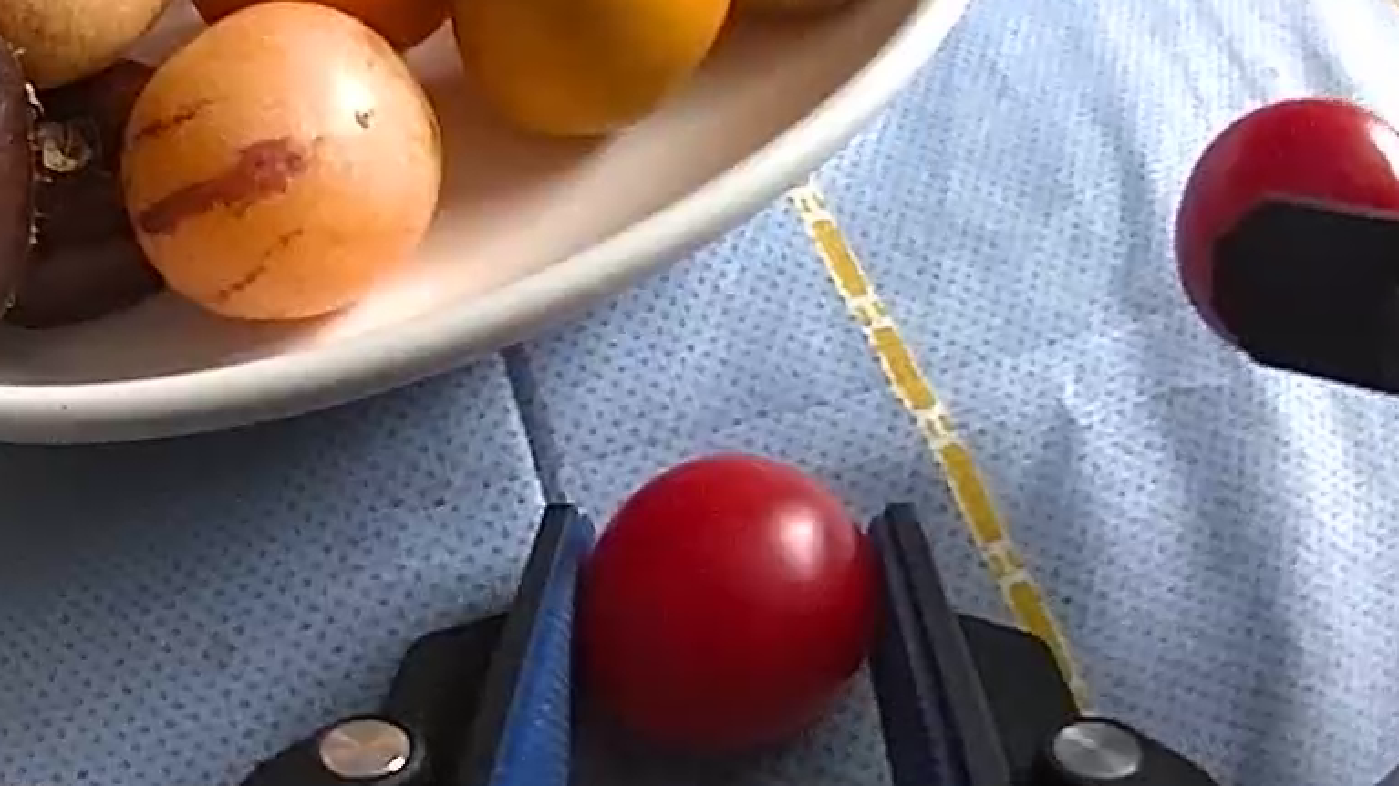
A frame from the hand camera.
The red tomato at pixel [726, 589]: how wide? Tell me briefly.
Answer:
Somewhere near 28 millimeters.
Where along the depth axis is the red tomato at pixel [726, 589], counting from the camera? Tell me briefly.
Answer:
Estimated at 103 millimeters.
